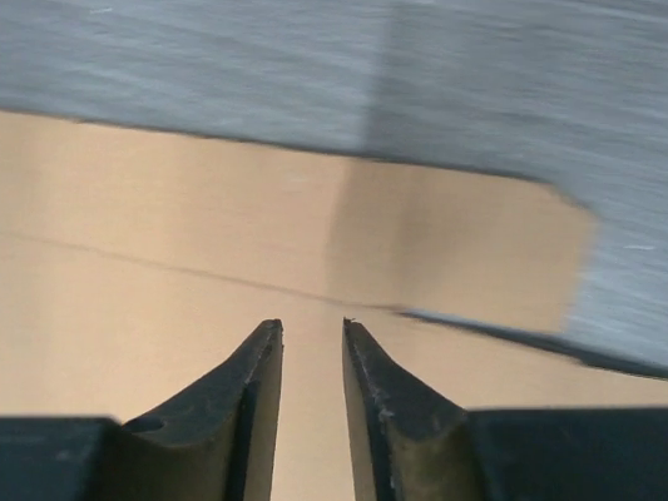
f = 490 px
**Question:** Depth estimate for the spot at pixel (236, 457), please. (Unit: cm)
**Answer:** It's about 7.4 cm away.

**Question:** Estimate the distance that separates the spot at pixel (222, 435) and the spot at pixel (236, 457). (Unit: cm)
**Answer:** About 1.1 cm apart.

**Question:** please estimate depth for the spot at pixel (222, 435)
(Unit: cm)
**Answer:** Roughly 6.6 cm from the viewpoint.

**Question:** How far does the spot at pixel (290, 332) lie from the point of view of this shot? (Unit: cm)
**Answer:** Depth: 21.6 cm.

**Question:** How much greater is the camera distance to the spot at pixel (196, 367) than to the spot at pixel (509, 365)? (Unit: cm)
**Answer:** Roughly 4.0 cm farther from the camera.

**Question:** Let me know the depth of the spot at pixel (211, 172). (Unit: cm)
**Answer:** About 20.3 cm.

